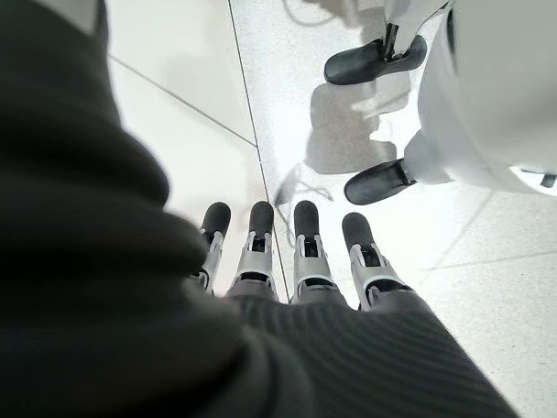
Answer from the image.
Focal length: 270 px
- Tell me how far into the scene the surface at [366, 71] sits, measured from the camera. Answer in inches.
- 20.0in
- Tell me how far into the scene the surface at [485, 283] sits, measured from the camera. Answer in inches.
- 19.3in
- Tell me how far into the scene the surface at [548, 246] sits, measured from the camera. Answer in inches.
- 18.2in
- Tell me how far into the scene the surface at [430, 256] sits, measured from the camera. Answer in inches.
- 20.0in
